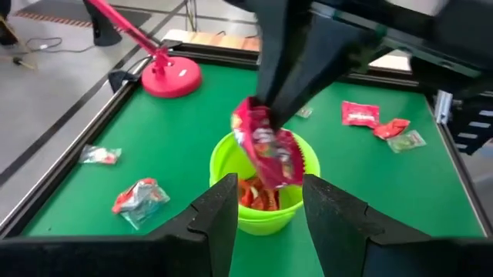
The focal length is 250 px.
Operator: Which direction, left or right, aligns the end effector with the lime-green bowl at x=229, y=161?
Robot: left
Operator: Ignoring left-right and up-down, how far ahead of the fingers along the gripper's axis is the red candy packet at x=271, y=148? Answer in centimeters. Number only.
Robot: 3.8
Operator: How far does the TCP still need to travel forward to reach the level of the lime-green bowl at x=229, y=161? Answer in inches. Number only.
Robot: 10.2
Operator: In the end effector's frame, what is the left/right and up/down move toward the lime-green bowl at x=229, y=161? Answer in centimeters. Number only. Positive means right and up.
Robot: (-4.1, -10.9)
